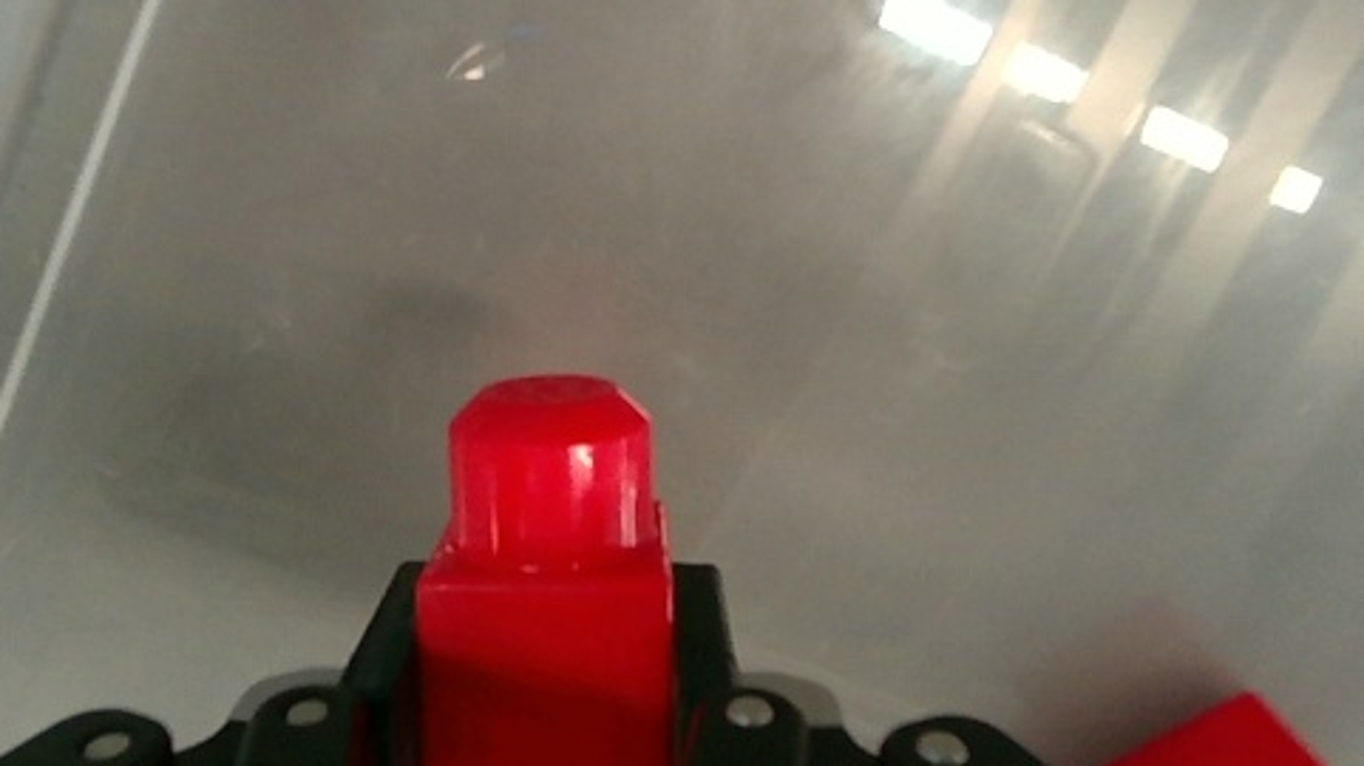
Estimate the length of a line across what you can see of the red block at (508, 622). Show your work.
Physical size ≈ 3.1 cm
Opposite edges: (415, 622), (673, 622)
Size in pixels = 673 - 415 = 258 px
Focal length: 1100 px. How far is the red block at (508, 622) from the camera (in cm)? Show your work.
Depth = focal length · physical size / size in pixels = 1100 · 3.1 / 258 = 13.2 cm
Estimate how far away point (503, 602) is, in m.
0.132
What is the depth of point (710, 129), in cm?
17.8
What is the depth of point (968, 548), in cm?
20.0
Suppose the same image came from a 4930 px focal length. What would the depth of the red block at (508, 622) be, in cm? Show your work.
Depth = focal length · physical size / size in pixels = 4930 · 3.1 / 258 = 59.2 cm
